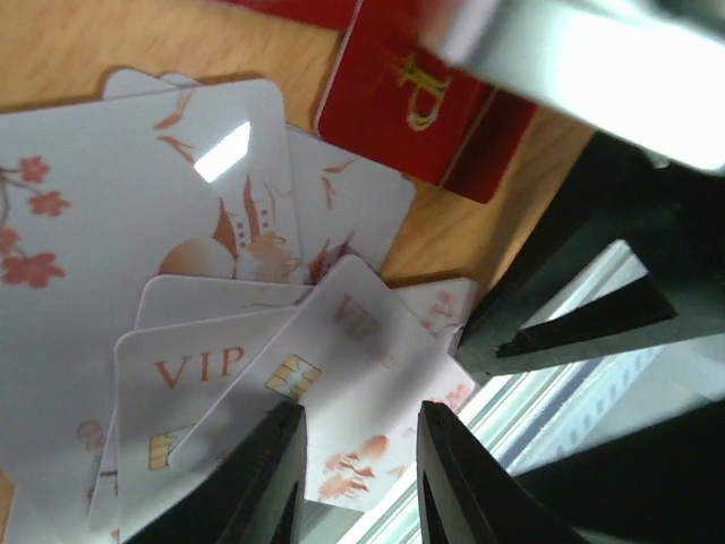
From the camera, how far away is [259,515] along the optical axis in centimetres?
6.2

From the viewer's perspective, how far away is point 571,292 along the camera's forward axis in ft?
0.529

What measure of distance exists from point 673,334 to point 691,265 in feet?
0.087

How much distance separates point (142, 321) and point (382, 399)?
0.220 feet

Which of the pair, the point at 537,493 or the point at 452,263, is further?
the point at 452,263

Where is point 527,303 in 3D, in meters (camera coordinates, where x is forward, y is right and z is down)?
(0.115, 0.044, 0.009)

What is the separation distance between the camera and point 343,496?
12.7 centimetres

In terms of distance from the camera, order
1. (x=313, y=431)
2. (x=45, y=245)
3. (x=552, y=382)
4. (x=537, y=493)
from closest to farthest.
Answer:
1. (x=45, y=245)
2. (x=537, y=493)
3. (x=313, y=431)
4. (x=552, y=382)

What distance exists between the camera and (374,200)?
86 millimetres

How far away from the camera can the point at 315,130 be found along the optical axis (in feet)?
0.238

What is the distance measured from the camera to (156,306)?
0.069m

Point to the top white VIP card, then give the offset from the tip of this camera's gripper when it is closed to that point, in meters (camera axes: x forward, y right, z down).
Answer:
(352, 363), offset (0.006, -0.002, -0.012)

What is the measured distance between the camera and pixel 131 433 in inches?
2.99

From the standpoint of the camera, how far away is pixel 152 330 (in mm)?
70

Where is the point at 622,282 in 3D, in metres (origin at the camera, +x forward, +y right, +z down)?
(0.183, 0.110, 0.006)

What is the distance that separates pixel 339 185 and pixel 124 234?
36 mm

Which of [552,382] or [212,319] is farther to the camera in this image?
[552,382]
